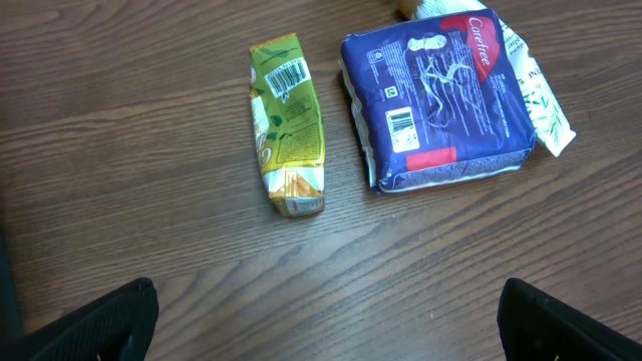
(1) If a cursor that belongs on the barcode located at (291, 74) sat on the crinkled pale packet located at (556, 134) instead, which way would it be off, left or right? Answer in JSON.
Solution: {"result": "right"}
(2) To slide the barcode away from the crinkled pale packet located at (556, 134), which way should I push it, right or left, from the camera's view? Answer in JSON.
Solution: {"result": "left"}
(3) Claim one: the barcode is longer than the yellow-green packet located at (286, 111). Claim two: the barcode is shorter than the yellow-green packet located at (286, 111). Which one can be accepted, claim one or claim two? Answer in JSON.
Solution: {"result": "claim two"}
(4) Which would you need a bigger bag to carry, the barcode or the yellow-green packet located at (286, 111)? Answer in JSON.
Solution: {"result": "the yellow-green packet"}
